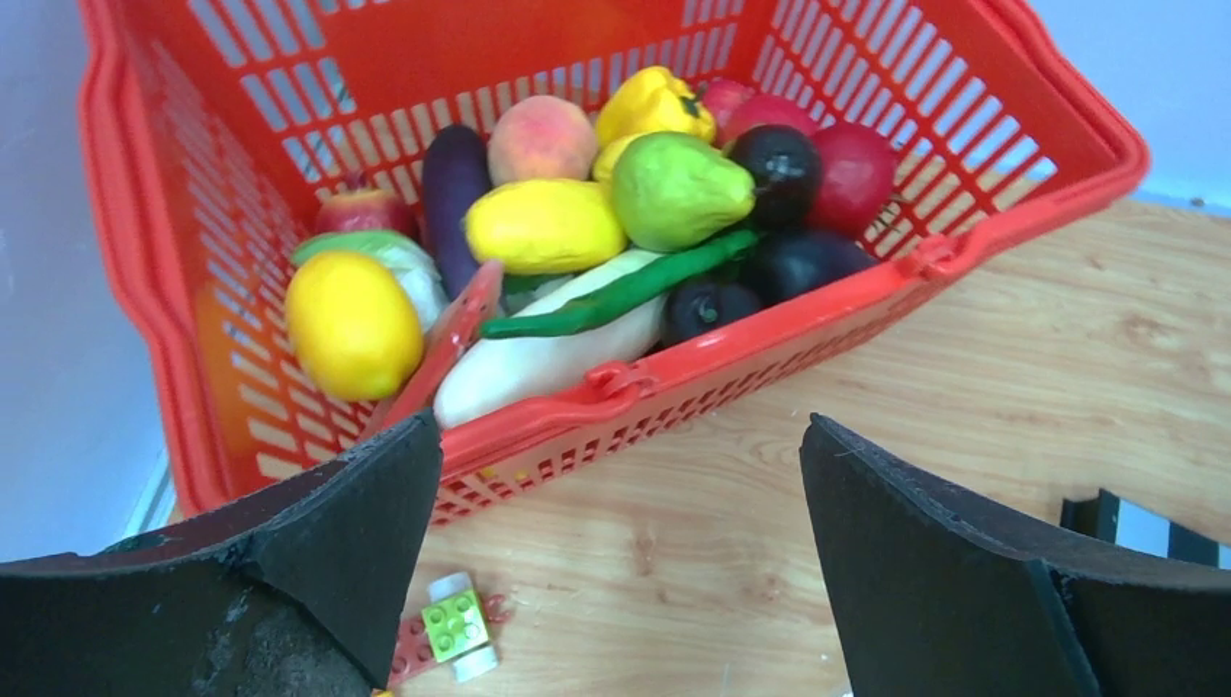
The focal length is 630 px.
Carrying the food to the red basket seen at (813, 308) means a horizontal move to the right in the frame.
toward the food, the camera-relative depth direction for the red basket seen at (813, 308): farther
